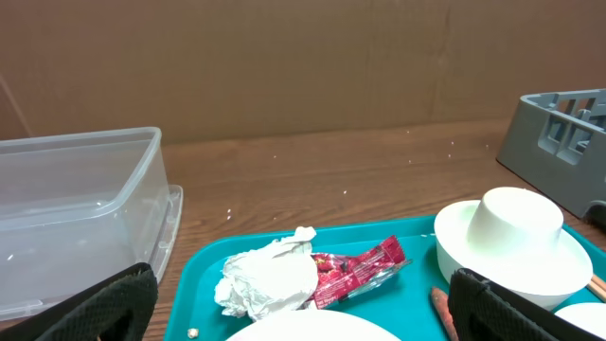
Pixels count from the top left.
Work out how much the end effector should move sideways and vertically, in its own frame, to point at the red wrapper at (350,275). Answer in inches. right 1.7 inches / down 5.4 inches
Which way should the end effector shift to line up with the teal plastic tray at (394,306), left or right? right
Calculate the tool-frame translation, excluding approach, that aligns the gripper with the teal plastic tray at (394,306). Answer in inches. right 3.2 inches / down 6.1 inches
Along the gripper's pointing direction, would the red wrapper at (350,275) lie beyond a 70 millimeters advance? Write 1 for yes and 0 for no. 1
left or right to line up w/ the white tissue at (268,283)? left
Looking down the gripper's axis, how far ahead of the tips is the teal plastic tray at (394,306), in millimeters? 120 millimeters
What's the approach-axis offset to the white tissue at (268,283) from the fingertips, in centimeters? 11.5 centimeters
